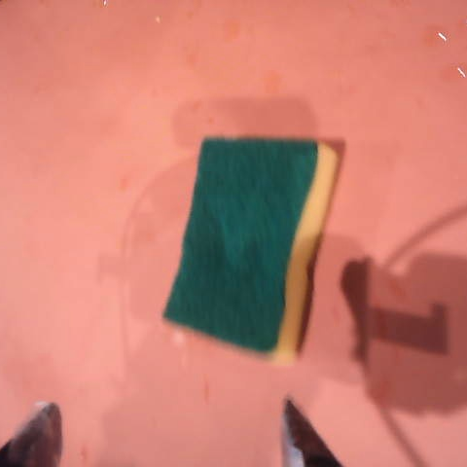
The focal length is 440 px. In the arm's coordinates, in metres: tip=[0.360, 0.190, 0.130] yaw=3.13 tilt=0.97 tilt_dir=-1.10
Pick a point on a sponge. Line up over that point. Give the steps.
Sponge: pixel (262, 190)
Spot straight below the gripper: (362, 383)
Error right in the picture: about -0.033 m
Error up in the picture: about 0.090 m
Picture right, in the arm's axes = (cos(yaw), sin(yaw)) = (cos(3.13), sin(3.13)) = (-1.000, 0.012)
Picture up, in the arm's axes = (-sin(yaw), cos(yaw)) = (-0.012, -1.000)
Move = error right * picture right + error up * picture up = -0.033 * (-1.000, 0.012) + 0.090 * (-0.012, -1.000) = (0.032, -0.090) m
Goal = tip + move = (0.360, 0.190) + (0.032, -0.090) = (0.392, 0.100) m
Distance to move = sqrt(0.032^2 + (-0.090)^2) = 0.096 m
Lined up before the move (within 0.02 m)? 0.096 >= 0.02, so no
